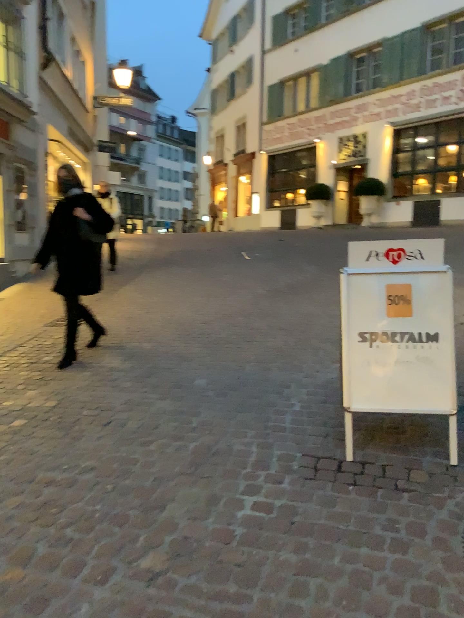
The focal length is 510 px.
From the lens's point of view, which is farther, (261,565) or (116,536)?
(116,536)

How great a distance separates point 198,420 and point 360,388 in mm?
1025

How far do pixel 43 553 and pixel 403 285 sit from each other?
2.03 metres

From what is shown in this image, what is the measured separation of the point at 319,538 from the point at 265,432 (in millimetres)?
948

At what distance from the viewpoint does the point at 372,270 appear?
8.76 ft

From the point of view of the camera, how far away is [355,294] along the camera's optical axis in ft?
8.75

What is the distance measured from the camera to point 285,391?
3.46 metres

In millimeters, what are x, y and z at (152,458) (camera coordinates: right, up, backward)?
(-413, -820, -2674)

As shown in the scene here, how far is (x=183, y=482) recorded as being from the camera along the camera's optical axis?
2.43 meters

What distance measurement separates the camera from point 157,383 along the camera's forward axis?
146 inches

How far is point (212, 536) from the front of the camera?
2.02m

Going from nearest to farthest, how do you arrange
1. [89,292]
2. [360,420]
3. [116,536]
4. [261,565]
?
1. [261,565]
2. [116,536]
3. [360,420]
4. [89,292]

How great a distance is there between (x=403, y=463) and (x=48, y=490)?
1.72 metres

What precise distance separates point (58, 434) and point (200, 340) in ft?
6.46

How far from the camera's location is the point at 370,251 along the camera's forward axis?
269cm

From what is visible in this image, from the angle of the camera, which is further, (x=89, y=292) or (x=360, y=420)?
(x=89, y=292)

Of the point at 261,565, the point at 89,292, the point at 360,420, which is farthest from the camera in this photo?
the point at 89,292

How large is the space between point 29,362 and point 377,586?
3.62 m

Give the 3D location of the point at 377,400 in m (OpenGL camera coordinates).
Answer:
(0.74, -0.50, -2.57)

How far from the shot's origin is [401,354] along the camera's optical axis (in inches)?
101

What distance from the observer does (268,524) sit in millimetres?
2082

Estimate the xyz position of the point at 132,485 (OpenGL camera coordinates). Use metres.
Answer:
(-0.47, -0.87, -2.42)
